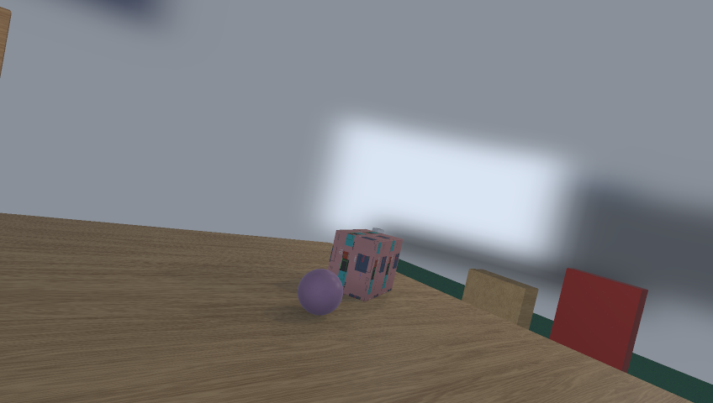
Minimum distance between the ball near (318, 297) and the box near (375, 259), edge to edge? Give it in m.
0.088 meters

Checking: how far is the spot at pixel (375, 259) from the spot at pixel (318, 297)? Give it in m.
0.147 meters

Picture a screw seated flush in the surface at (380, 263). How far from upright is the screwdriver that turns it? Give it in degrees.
90 deg

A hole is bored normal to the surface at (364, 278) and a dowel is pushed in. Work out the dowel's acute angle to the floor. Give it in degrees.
0 deg

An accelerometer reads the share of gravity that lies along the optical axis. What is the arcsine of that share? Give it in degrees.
3 deg

